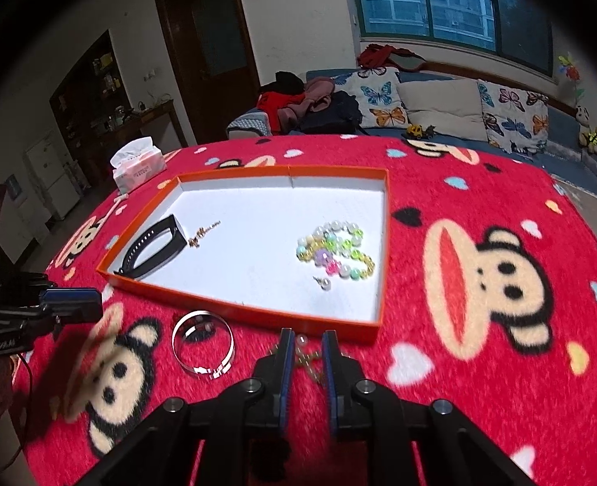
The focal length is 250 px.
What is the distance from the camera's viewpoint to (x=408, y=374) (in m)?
0.137

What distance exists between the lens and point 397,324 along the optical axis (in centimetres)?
16.6

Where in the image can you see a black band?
(153, 248)

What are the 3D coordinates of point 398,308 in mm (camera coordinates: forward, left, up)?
(176, -75, -48)

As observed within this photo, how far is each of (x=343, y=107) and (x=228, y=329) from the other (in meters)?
1.456

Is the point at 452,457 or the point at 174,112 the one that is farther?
the point at 174,112

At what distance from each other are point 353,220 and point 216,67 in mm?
2609

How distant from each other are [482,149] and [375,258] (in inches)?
57.29

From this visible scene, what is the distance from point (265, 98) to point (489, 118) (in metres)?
1.438

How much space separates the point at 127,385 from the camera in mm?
151

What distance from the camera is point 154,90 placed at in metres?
2.011

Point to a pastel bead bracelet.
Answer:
[339, 248]

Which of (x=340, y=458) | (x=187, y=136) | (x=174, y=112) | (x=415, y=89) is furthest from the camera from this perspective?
(x=187, y=136)

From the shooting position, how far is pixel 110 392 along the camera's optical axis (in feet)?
0.477

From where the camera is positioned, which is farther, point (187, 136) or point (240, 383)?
point (187, 136)

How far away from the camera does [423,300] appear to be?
175 mm

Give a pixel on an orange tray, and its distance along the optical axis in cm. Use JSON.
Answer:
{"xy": [240, 310], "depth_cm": 16.6}

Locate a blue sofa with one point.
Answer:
(571, 164)

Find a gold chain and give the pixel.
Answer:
(301, 360)

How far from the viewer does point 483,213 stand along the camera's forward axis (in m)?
0.227

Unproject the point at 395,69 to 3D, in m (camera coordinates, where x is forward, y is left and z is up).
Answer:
(1.323, -0.632, 1.187)

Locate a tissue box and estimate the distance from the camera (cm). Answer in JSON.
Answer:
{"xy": [139, 168], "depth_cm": 44.8}

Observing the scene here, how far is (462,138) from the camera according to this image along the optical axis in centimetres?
124.6
